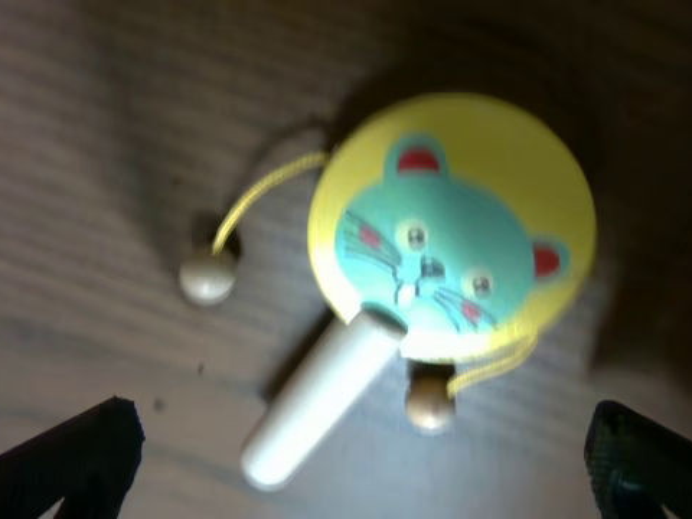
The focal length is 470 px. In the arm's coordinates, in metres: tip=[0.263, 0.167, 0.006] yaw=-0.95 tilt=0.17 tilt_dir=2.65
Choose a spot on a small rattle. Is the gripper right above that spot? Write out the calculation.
Small rattle: at (454, 221)
Spot straight below the gripper: (358, 401)
Gap right in the image ≈ 0.016 m
Gap up in the image ≈ 0.043 m
Image right, in the arm's axes = (cos(yaw), sin(yaw)) = (cos(-0.95), sin(-0.95)) = (0.582, -0.813)
Image up, in the arm's axes = (-sin(yaw), cos(yaw)) = (0.813, 0.582)
Move = gap right · image right + gap up · image up = 0.016 · (0.582, -0.813) + 0.043 · (0.813, 0.582) = (0.044, 0.012) m
Target = tip + move = (0.263, 0.167) + (0.044, 0.012) = (0.307, 0.179) m
Distance to move = √(0.044² + 0.012²) = 0.046 m
Lined up (within 0.02 m)? 0.046 ≥ 0.02, so no
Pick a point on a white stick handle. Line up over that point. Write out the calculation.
White stick handle: at (355, 351)
Spot straight below the gripper: (358, 401)
Gap right in the image ≈ -0.001 m
Gap up in the image ≈ 0.013 m
Image right, in the arm's axes = (cos(yaw), sin(yaw)) = (cos(-0.95), sin(-0.95)) = (0.582, -0.813)
Image up, in the arm's axes = (-sin(yaw), cos(yaw)) = (0.813, 0.582)
Move = gap right · image right + gap up · image up = -0.001 · (0.582, -0.813) + 0.013 · (0.813, 0.582) = (0.010, 0.008) m
Target = tip + move = (0.263, 0.167) + (0.010, 0.008) = (0.273, 0.175) m
Distance to move = √(0.010² + 0.008²) = 0.013 m
Lined up already (within 0.02 m)? 0.013 < 0.02, so yes
